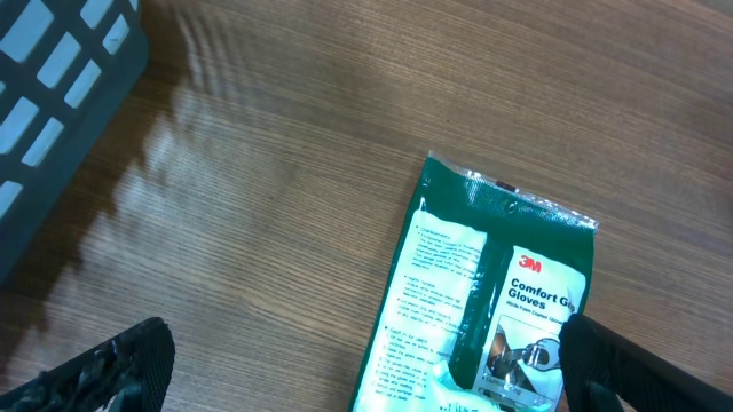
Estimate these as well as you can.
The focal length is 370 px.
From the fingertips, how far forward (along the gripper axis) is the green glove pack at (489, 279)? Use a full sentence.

Moving straight along its axis, the tool tip reaches the level of the green glove pack at (489, 279) after 12.4 centimetres.

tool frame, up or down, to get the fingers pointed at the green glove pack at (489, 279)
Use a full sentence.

For pointing at the green glove pack at (489, 279), the required vertical shift in the end effector's frame is down.

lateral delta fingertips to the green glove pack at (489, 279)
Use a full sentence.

Taken left-right from the claw, the green glove pack at (489, 279) is located 7.9 centimetres to the right.

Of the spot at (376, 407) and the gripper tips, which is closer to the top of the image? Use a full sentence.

The gripper tips are closer to the top edge than the spot at (376, 407).

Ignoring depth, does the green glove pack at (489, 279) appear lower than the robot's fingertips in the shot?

No.

